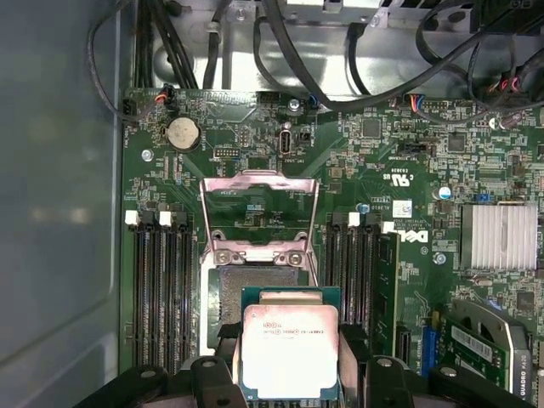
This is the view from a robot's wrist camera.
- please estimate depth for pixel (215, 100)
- 22.2 cm
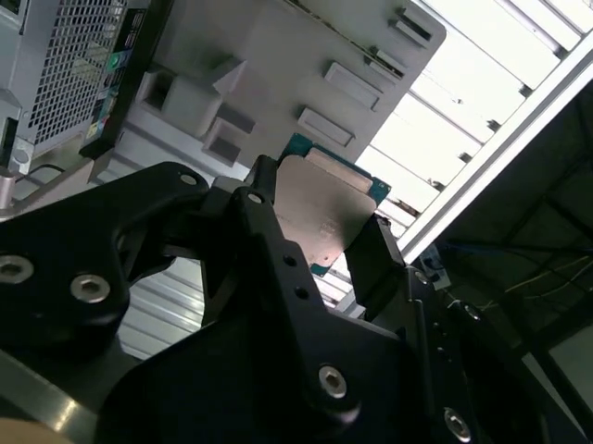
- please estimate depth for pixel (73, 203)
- 7.7 cm
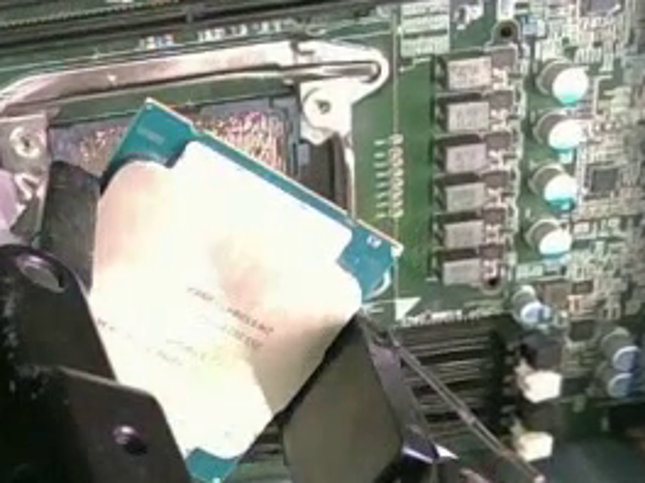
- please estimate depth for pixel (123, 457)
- 8.1 cm
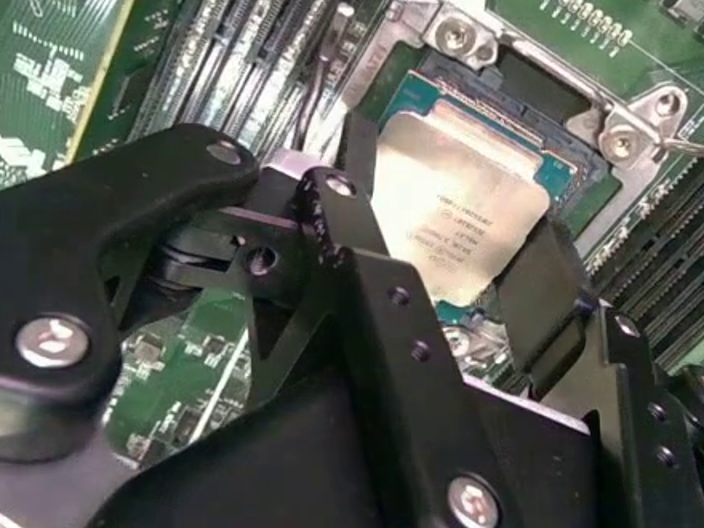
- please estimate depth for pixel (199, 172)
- 9.8 cm
